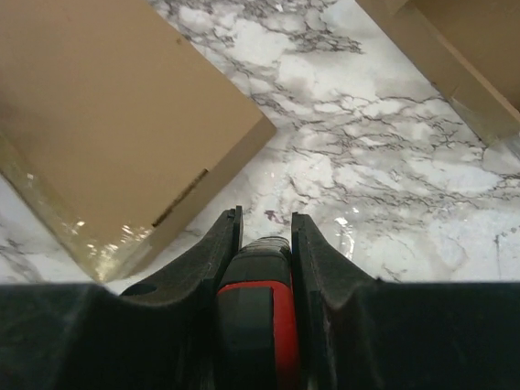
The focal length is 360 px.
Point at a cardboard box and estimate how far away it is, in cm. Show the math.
Pixel: (120, 132)
Edge pixels: (14, 185), (168, 25)
Size in pixels = sqrt((168 - 14)**2 + (185 - 25)**2) = 222 px
True size ~ 18.0 cm
Depth = focal length * true size / size in pixels = 360 * 18.0 / 222 = 29.2 cm
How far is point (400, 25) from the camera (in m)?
0.292
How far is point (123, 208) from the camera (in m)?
0.275
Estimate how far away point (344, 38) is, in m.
0.333
